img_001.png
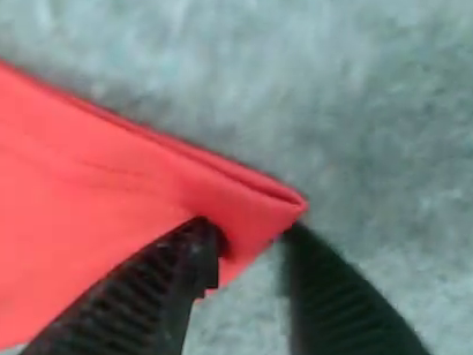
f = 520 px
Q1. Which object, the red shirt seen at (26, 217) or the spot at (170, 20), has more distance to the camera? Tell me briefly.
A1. The red shirt seen at (26, 217) lies farther out.

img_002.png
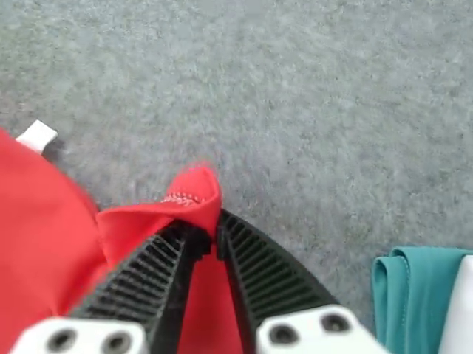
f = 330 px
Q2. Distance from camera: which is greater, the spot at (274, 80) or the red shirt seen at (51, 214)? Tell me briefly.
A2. The spot at (274, 80) is further.

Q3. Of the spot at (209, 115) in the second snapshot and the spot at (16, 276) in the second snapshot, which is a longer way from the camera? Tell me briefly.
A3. The spot at (209, 115) in the second snapshot is further.

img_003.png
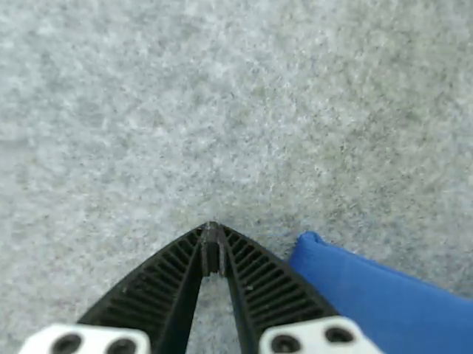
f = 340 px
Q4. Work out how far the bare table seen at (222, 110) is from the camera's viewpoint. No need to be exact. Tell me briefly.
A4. It's roughly 12 cm from the lens.

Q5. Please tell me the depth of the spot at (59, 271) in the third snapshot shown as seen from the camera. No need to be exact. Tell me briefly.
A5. Approximately 12 cm.

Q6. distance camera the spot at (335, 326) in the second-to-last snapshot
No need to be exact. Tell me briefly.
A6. That's 8 cm.

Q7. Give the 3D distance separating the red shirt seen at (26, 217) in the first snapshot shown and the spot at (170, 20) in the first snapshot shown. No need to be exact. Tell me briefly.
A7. About 6 cm.

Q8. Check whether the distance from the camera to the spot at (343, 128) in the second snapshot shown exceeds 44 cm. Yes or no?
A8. No

